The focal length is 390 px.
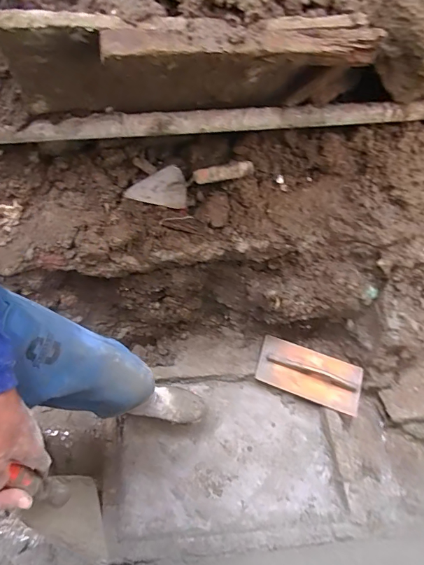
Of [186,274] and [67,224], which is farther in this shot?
[186,274]

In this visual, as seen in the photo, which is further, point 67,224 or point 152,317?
point 152,317

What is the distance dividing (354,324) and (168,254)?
2.212 ft

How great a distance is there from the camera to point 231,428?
123.9 centimetres

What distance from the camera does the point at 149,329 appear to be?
4.060 feet

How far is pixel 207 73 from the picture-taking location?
727 mm

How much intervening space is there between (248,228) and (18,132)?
1.892 ft

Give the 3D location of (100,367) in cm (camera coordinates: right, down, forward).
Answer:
(-19.0, 14.1, 64.6)

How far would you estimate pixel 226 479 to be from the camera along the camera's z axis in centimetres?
117.1

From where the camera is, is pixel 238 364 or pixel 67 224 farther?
pixel 238 364

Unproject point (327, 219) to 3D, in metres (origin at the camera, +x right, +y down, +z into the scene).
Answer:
(0.295, -0.166, 1.038)

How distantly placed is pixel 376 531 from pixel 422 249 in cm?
79.2

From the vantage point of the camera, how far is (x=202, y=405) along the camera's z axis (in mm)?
1140

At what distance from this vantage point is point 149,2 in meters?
0.522

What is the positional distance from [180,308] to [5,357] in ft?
2.500

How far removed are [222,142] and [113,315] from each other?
1.917 feet

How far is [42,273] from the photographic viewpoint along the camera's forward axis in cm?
98.1

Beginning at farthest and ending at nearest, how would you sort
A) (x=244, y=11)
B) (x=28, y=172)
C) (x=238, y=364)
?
(x=238, y=364) → (x=28, y=172) → (x=244, y=11)

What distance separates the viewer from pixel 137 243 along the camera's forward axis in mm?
981

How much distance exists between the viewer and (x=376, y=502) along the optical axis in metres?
1.214

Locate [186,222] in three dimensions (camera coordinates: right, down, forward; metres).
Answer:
(-0.069, -0.156, 0.987)

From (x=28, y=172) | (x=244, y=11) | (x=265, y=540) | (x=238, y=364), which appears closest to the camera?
(x=244, y=11)

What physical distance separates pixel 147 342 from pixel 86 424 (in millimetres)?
333
